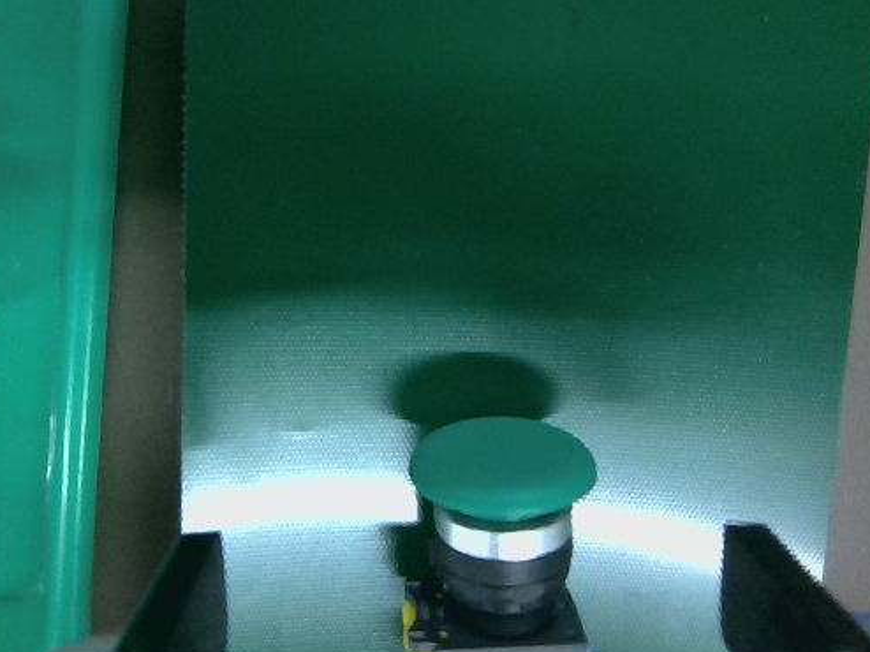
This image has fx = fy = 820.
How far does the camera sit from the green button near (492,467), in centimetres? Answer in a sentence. From the viewpoint of this photo, the green button near (492,467) is 16.8 cm away.
